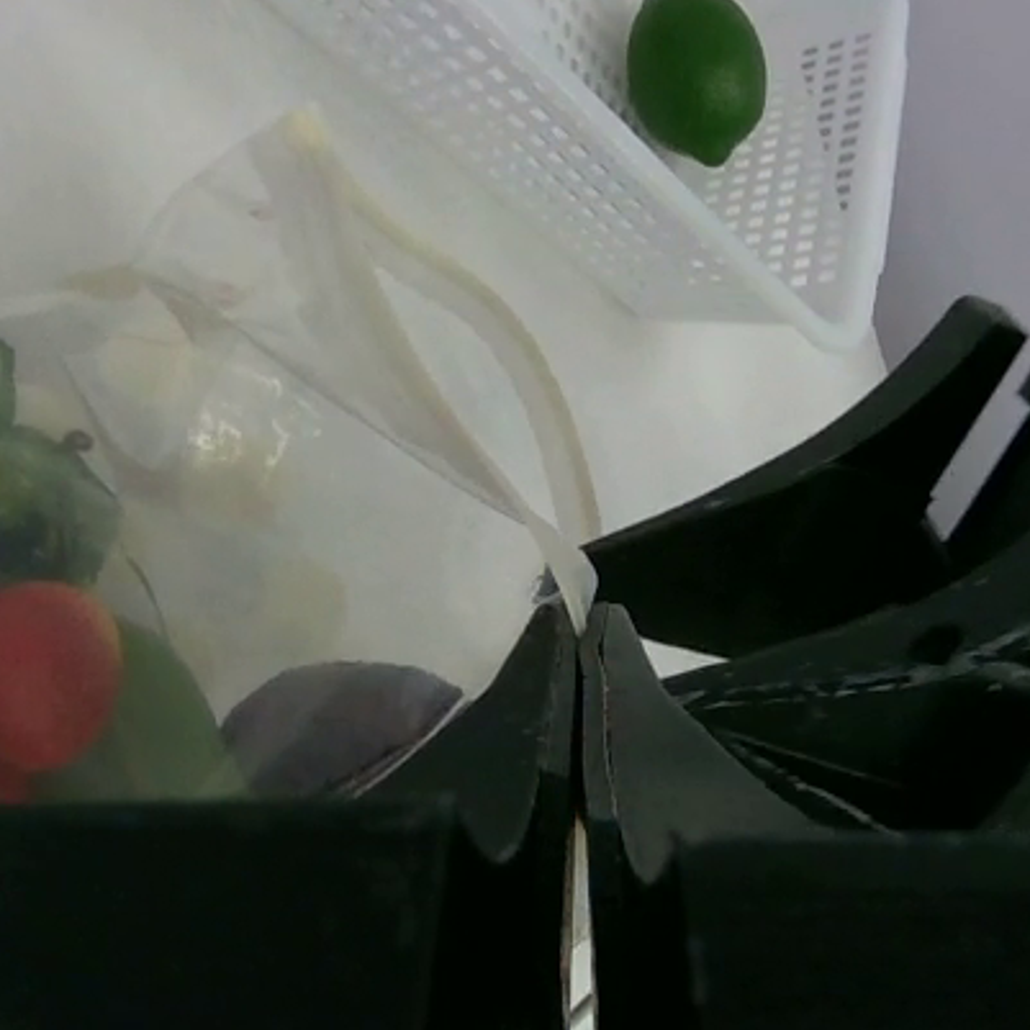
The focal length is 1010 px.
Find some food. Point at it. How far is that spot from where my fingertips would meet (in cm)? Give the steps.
Where the fingertips would meet: pixel (579, 632), depth ≈ 14.9 cm
Food: pixel (694, 39), depth ≈ 46.3 cm
Forward = object depth − fingertip depth = 46.3 − 14.9 = 31.4 cm
Right of the fingertips ≈ 5.6 cm
Down from the fingertips ≈ -23.4 cm
Total distance = √(forward² + right² + down²) = √(31.4² + 5.6² + (-23.4)²) = 39.6 cm
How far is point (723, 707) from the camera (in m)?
0.17
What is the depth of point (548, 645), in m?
0.12
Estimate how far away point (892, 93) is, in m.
0.50
